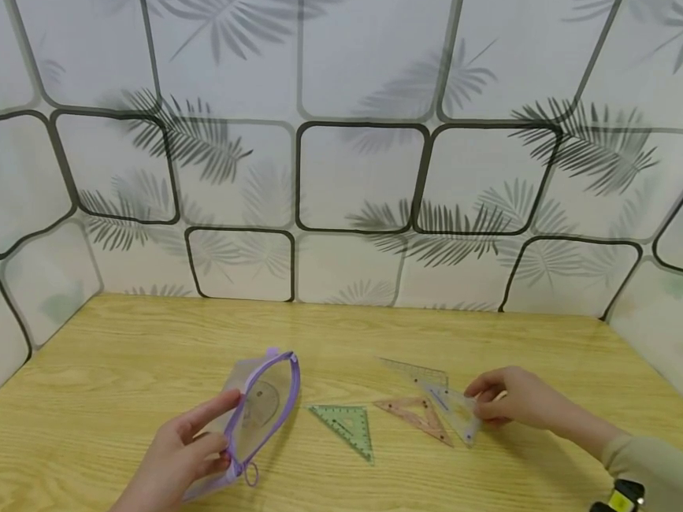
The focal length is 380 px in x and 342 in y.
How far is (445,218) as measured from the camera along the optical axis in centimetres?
64.5

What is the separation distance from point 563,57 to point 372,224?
1.144 feet

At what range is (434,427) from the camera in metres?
0.524

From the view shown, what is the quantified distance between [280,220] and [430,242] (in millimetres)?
261

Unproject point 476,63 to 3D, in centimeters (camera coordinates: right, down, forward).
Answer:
(17.6, -28.0, 51.1)

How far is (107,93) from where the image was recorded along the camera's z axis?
50.1 cm

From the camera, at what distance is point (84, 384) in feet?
1.714

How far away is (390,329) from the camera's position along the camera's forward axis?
0.697m

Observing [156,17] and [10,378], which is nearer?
[156,17]

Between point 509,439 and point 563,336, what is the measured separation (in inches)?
11.34

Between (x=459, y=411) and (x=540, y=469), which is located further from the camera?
(x=459, y=411)

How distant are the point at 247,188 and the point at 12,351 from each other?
1.434ft

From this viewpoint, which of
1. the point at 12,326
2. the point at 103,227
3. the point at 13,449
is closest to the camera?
the point at 13,449

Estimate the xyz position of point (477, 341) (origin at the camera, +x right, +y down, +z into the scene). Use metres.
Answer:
(0.233, 0.163, 0.691)

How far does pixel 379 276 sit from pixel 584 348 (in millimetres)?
367

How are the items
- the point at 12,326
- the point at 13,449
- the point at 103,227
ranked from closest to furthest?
1. the point at 13,449
2. the point at 12,326
3. the point at 103,227

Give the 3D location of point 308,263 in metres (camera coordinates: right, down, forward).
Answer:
(-0.060, 0.016, 0.677)

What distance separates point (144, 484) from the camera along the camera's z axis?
32.1cm

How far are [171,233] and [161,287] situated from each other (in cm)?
15.3

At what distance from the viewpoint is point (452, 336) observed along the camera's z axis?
0.697 m

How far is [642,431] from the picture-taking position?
550 mm

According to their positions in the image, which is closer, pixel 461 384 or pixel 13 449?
pixel 13 449

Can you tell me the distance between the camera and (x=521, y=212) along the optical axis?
646 mm
